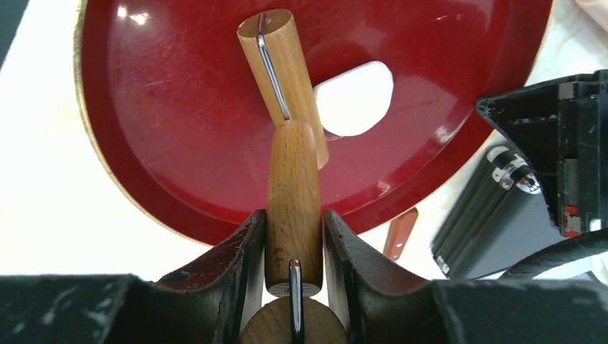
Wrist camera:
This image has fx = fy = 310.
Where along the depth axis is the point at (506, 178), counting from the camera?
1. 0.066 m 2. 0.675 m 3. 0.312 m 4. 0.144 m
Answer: 3
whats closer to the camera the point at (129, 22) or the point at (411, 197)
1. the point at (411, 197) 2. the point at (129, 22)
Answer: 2
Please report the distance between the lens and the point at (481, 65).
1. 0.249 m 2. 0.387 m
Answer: 1
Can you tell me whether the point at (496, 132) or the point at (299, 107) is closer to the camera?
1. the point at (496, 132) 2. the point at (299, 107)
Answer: 2
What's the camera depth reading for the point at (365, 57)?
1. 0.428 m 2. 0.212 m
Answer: 2
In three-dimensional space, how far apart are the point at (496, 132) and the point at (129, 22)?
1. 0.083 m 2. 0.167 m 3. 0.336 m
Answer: 3
